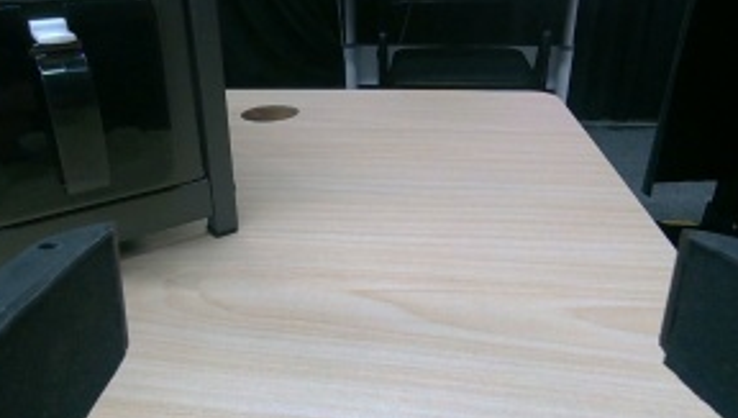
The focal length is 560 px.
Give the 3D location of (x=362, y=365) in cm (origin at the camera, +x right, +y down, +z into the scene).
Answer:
(-0.3, 6.8, 24.4)

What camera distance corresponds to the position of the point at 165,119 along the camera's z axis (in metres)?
0.303

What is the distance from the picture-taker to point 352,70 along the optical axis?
2122mm

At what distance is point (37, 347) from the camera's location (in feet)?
0.211

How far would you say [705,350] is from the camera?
8.6 centimetres

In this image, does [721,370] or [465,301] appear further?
[465,301]

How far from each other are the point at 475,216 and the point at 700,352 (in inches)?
11.58

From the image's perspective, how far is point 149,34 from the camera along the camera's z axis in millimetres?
282

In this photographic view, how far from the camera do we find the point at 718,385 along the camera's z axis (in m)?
0.084

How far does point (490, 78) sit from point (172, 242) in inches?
53.43

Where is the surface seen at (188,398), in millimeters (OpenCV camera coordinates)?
(-74, 78, 224)

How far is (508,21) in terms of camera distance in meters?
2.087

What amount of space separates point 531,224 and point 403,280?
0.111 m

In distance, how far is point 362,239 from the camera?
0.349m

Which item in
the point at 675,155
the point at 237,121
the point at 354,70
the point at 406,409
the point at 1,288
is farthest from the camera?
the point at 354,70

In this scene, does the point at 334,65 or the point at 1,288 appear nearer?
the point at 1,288

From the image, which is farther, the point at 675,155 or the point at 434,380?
the point at 675,155

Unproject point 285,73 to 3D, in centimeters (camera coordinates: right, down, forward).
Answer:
(-36.5, -59.2, 241.5)

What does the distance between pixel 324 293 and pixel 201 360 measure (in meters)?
0.075

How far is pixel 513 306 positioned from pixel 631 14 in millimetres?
2352

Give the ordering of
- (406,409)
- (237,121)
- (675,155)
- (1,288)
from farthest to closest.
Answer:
(675,155)
(237,121)
(406,409)
(1,288)

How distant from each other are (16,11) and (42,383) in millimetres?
239

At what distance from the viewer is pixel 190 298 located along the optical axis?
0.953 ft
